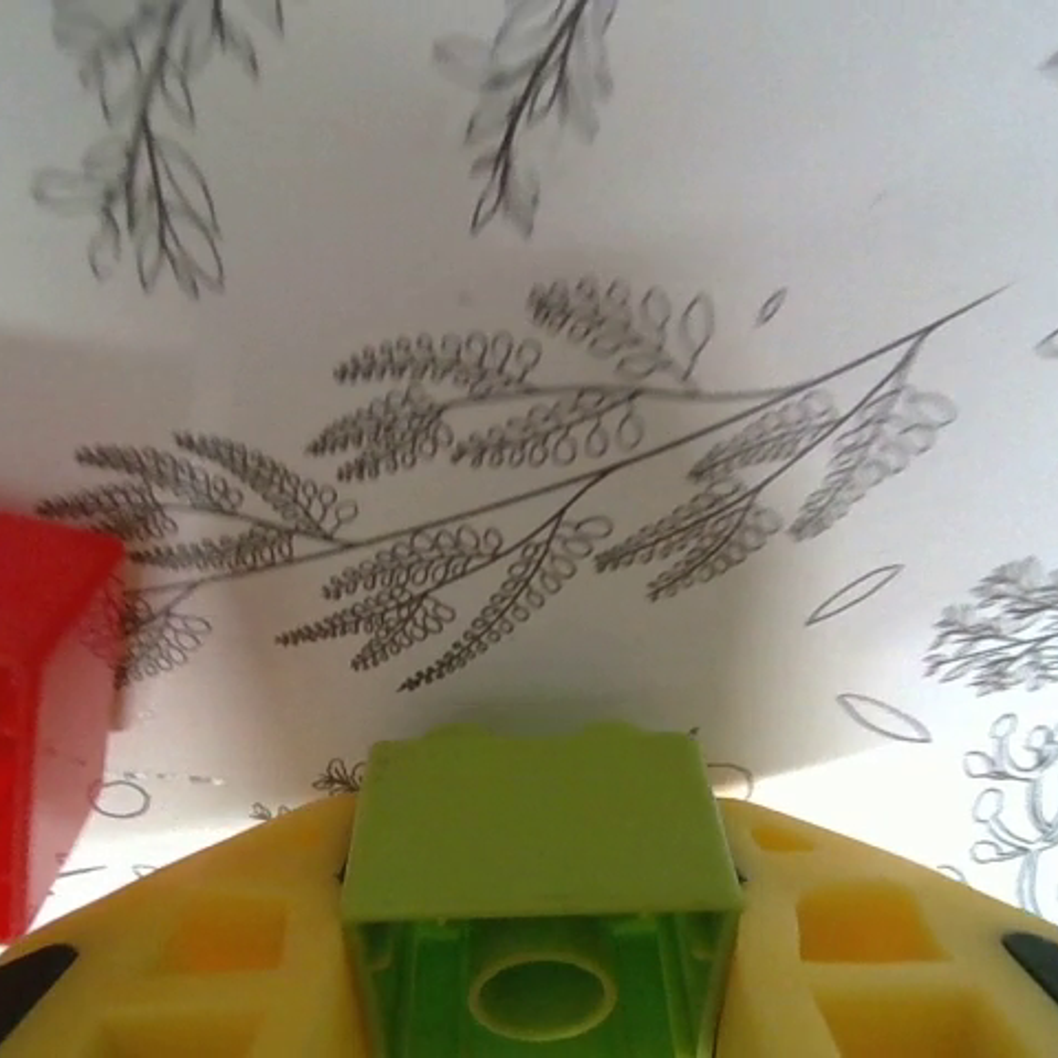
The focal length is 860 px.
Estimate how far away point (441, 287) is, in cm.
7.4
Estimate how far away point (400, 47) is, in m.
0.07
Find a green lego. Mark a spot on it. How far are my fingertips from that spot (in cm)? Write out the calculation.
Where the fingertips would meet: pixel (537, 844), depth ≈ 9.4 cm
Green lego: pixel (545, 898), depth ≈ 6.7 cm
Forward = object depth - fingertip depth = 6.7 - 9.4 = -2.7 cm
Right of the fingertips ≈ 0.0 cm
Down from the fingertips ≈ -0.5 cm
Distance = sqrt(forward^2 + right^2 + down^2) = sqrt((-2.7)^2 + 0.0^2 + (-0.5)^2) = 2.7 cm
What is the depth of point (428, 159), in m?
0.07
